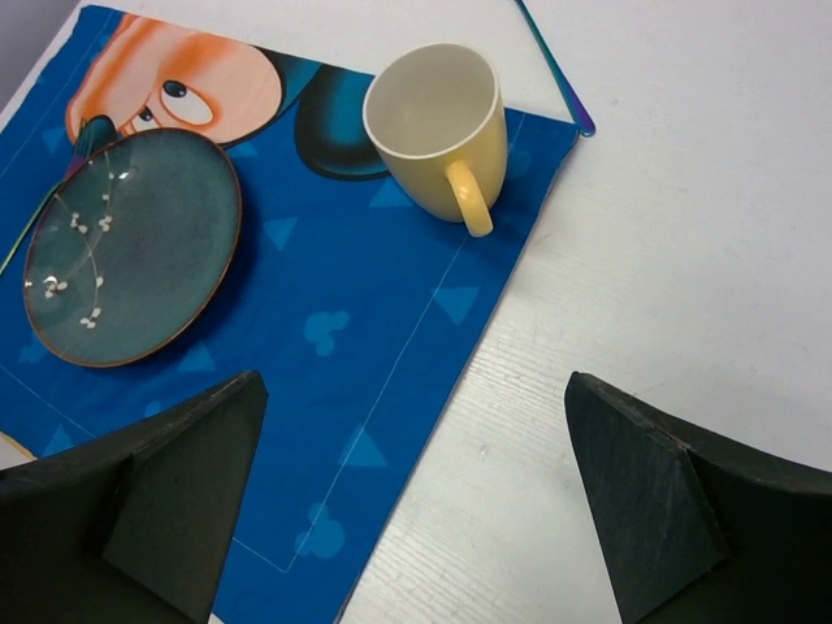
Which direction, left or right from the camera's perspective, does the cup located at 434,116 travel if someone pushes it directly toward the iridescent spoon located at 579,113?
right
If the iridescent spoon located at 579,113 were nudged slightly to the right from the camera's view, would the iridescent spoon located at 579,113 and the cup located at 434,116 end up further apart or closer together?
further apart
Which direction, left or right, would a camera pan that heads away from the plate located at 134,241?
right
